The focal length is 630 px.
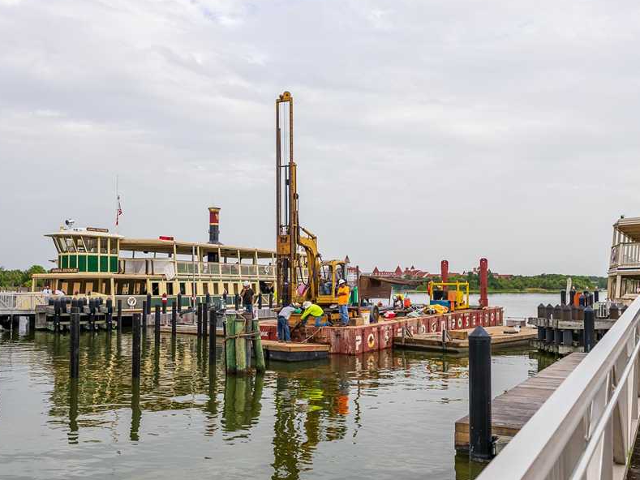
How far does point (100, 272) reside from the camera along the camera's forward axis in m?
42.6

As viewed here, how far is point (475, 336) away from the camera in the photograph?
884cm

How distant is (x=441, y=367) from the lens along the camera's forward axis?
23.7m

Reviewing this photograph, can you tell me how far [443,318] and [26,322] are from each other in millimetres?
23918

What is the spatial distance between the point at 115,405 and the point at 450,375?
1096 centimetres

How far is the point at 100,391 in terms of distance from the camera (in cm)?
1922

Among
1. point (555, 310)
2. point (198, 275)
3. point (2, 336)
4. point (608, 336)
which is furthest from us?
point (198, 275)

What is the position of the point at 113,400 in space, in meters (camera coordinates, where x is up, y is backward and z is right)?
(-4.45, -17.89, -5.69)

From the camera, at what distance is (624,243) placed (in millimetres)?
22894

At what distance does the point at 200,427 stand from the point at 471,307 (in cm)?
2858

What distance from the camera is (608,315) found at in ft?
69.8

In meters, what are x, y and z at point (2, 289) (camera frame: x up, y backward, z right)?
(-4.76, -62.00, -30.10)

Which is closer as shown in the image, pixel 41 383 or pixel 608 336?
pixel 608 336

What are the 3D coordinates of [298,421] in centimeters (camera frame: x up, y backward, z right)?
(-434, -1516, -49)

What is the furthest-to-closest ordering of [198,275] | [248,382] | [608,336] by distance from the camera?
[198,275], [248,382], [608,336]

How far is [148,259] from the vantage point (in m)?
45.7

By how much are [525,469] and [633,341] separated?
5587mm

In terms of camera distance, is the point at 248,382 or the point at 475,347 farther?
the point at 248,382

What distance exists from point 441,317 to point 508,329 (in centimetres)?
354

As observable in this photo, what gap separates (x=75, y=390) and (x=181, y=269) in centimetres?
2738

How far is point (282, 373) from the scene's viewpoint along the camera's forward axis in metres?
21.9

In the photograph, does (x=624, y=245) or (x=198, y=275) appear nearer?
(x=624, y=245)

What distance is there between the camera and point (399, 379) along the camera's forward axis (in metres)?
20.8
